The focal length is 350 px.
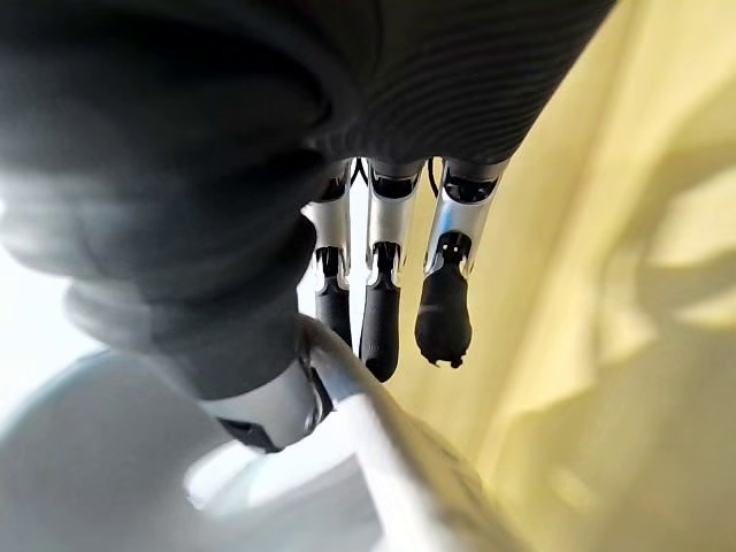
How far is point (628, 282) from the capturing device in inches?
5.20

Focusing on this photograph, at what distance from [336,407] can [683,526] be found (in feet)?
0.485

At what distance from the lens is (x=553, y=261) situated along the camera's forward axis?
145 mm

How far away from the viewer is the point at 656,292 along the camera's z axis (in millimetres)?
128

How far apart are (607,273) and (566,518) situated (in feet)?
0.375

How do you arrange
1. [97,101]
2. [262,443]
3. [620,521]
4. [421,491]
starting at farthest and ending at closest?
[620,521], [262,443], [421,491], [97,101]

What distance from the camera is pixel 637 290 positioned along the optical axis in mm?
131

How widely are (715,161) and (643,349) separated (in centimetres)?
6.9

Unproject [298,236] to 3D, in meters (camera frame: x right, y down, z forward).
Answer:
(-0.011, -0.010, 0.060)

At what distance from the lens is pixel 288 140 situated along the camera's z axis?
4.8cm

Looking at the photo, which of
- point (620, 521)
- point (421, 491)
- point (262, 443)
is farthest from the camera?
point (620, 521)

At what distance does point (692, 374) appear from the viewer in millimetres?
123

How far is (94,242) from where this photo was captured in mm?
43

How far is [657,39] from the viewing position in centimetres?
11.1

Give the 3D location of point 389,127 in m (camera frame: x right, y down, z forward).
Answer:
(0.006, -0.031, 0.065)

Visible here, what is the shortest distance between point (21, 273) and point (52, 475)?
22.6cm

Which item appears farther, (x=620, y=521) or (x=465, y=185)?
(x=620, y=521)

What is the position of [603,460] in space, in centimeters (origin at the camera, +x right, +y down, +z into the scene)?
(10.4, 7.2, 14.6)

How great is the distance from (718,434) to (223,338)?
167 mm

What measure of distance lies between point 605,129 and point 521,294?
0.230 ft

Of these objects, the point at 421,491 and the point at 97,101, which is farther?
the point at 421,491

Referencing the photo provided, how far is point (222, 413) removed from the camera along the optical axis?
75mm
